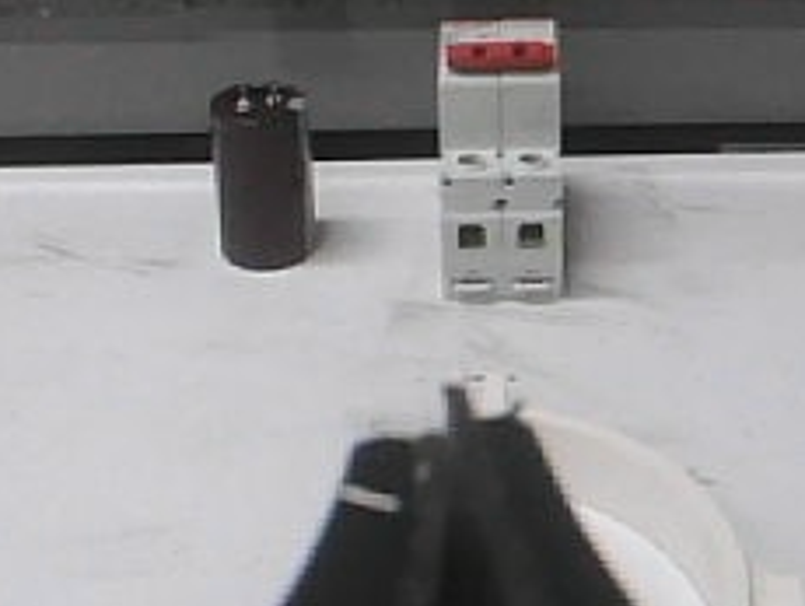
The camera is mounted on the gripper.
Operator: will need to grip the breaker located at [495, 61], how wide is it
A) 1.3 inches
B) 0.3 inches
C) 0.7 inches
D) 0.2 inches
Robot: A
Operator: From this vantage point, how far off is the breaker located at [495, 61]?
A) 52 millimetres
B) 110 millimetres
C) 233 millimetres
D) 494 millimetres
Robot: D
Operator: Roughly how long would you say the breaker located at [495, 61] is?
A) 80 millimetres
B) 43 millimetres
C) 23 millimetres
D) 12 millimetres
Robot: A
